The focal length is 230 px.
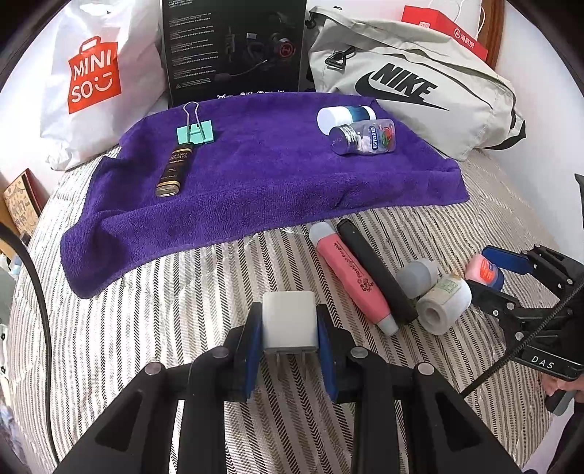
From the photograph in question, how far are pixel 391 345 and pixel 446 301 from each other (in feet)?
0.14

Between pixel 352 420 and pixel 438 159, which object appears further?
pixel 438 159

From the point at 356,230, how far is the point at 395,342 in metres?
0.08

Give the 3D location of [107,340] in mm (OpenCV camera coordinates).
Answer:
(-121, 59, 105)

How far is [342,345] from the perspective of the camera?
3.25 inches

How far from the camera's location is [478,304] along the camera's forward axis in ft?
0.41

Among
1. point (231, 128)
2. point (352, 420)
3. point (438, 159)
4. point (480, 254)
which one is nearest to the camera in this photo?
point (352, 420)

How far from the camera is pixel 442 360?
109 millimetres

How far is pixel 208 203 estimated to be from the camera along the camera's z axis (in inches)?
5.00

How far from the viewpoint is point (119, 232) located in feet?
0.38

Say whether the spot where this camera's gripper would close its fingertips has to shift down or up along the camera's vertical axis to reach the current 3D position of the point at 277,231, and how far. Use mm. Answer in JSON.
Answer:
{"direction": "up", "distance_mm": 50}

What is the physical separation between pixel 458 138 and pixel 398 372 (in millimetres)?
353

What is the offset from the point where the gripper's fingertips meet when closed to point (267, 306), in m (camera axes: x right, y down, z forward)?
(-0.010, -0.009, -0.025)

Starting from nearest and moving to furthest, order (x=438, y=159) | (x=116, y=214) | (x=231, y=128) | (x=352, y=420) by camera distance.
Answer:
(x=352, y=420), (x=116, y=214), (x=438, y=159), (x=231, y=128)

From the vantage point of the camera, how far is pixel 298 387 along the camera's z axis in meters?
0.10

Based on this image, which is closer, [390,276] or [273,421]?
[273,421]

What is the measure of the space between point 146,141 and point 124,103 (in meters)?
0.09

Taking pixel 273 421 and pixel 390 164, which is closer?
pixel 273 421

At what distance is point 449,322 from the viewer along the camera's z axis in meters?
0.10

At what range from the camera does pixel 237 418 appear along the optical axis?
0.09 metres

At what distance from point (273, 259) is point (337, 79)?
1.063 feet

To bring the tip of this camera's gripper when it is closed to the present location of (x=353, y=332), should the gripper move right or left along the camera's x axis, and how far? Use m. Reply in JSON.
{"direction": "right", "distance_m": 0.038}

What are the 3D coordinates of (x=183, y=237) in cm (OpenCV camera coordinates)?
(-7.0, -1.1, 13.8)

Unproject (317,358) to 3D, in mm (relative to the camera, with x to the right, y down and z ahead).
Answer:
(16, 58, 113)

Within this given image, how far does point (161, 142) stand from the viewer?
21.6cm

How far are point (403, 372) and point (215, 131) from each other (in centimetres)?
29.0

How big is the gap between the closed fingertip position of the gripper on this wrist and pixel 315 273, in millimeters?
31
